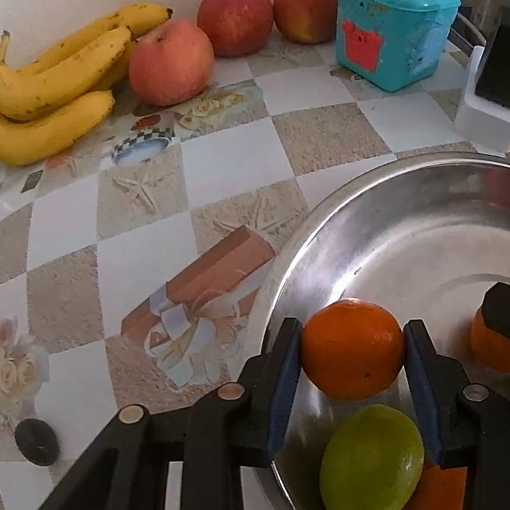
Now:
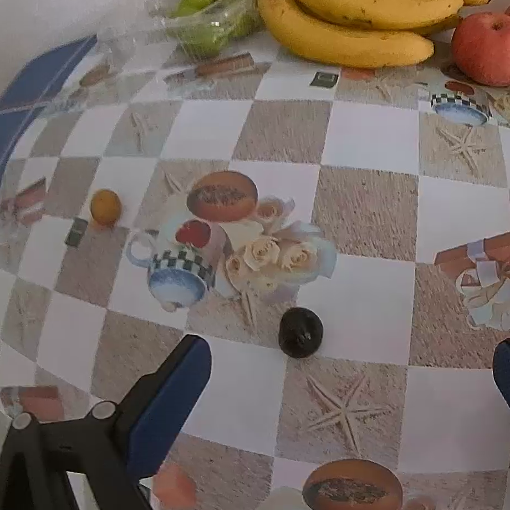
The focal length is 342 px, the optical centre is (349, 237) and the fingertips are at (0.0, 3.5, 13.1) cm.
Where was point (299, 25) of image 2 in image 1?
[5, 137]
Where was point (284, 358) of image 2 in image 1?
[46, 467]
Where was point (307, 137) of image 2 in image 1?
[17, 249]
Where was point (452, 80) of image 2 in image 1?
[141, 118]
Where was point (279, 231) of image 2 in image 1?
[12, 350]
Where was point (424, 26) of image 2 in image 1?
[99, 80]
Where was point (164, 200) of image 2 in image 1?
out of view
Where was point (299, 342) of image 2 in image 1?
[40, 452]
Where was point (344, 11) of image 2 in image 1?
[25, 107]
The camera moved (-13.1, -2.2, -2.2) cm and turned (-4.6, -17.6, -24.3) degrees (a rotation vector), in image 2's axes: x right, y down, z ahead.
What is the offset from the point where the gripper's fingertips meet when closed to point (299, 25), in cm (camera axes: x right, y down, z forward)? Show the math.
Same point in image 1: (5, 137)
Lens distortion: too large to triangulate
Estimated depth: about 25.4 cm
Right of the camera: about -4.3 cm
Down from the camera: about -18.5 cm
From the fingertips = (right, down, depth) - fingertips = (-4.3, -18.5, 25.4) - (0.0, 3.5, 13.1) = (-4.3, -22.0, 12.3) cm
Would closing now pinch that exact spot? no
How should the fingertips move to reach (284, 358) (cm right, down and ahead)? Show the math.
Same point in image 1: (46, 467)
Lens distortion: too large to triangulate
Estimated depth: about 17.8 cm
Right of the camera: about -3.6 cm
Down from the camera: about 6.7 cm
From the fingertips = (right, down, depth) - fingertips = (-3.6, 6.7, 17.8) - (0.0, 3.5, 13.1) = (-3.6, 3.2, 4.7) cm
Would closing now pinch that exact spot? no
